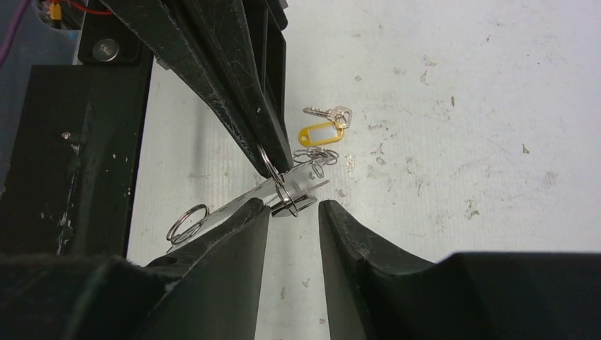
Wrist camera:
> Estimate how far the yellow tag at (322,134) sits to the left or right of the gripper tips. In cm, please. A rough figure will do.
3 centimeters right
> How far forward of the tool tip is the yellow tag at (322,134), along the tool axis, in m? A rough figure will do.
0.16 meters
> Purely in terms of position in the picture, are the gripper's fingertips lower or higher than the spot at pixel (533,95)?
lower
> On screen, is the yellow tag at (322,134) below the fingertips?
no
